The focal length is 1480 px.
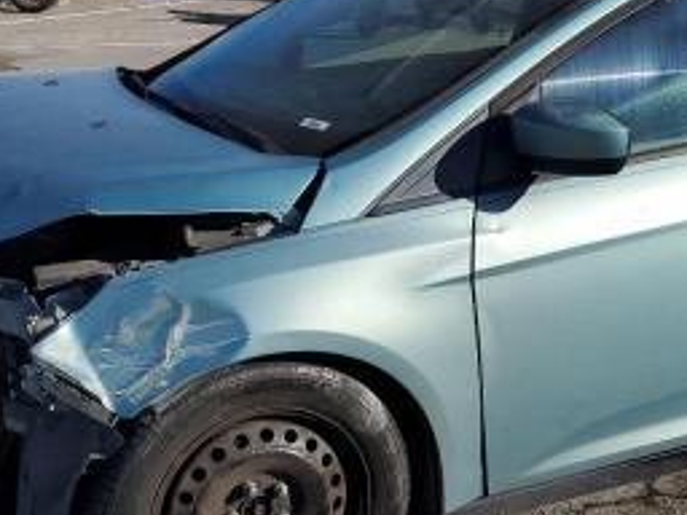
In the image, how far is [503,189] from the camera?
3447 mm

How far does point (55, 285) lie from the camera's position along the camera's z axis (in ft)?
10.9

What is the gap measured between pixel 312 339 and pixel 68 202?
623 millimetres

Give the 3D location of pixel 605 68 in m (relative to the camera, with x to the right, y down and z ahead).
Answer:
(0.65, -0.47, 3.62)

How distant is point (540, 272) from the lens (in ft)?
11.3

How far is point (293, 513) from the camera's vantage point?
3.37m

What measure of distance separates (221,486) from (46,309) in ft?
1.76

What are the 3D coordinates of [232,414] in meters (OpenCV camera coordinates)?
(-0.24, 0.34, 3.23)

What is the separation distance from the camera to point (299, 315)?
3.21 m

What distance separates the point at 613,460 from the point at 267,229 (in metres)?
1.08

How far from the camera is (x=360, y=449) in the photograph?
3.37m

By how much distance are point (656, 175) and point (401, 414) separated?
0.86m

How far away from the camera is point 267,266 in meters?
3.24

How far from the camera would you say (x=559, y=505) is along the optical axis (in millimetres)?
4196

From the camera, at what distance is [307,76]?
13.3ft

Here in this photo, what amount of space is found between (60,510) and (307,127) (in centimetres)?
110

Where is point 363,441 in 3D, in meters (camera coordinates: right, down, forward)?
(0.05, 0.42, 3.35)

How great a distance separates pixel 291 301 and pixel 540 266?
62 cm
